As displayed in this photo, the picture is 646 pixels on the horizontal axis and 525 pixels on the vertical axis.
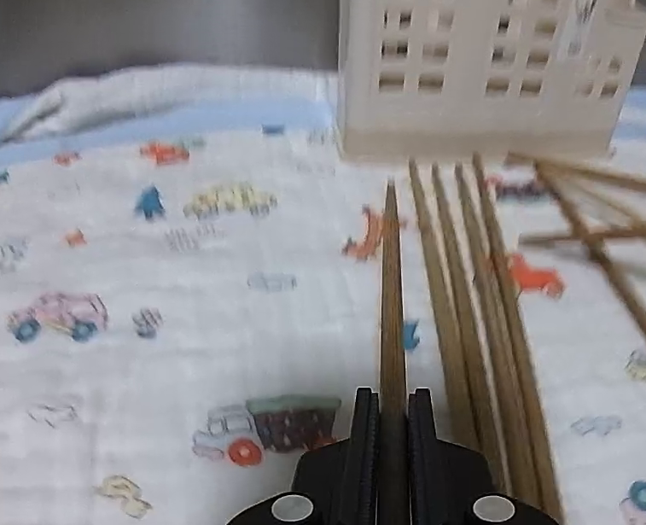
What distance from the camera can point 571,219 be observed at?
0.267 metres

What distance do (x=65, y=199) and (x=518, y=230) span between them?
0.262 meters

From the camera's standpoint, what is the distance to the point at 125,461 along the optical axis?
17.0cm

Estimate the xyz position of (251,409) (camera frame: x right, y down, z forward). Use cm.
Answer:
(-2.7, 5.4, 18.8)

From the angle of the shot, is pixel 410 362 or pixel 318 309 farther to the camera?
pixel 318 309

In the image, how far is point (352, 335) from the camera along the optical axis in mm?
213

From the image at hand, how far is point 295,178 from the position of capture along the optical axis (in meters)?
0.298

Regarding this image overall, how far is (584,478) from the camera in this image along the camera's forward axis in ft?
0.524

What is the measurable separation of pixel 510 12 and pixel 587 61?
6.4 centimetres

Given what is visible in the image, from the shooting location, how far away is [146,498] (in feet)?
0.525

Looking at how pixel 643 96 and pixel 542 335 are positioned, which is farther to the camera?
pixel 643 96

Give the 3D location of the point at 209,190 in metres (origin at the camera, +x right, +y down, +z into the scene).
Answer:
(-0.065, -0.040, 0.291)

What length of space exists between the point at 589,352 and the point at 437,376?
70 mm

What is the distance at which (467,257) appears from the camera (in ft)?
0.813

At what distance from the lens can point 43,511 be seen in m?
0.153

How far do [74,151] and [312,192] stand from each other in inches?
6.98

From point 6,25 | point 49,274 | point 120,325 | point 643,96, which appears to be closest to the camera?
point 120,325
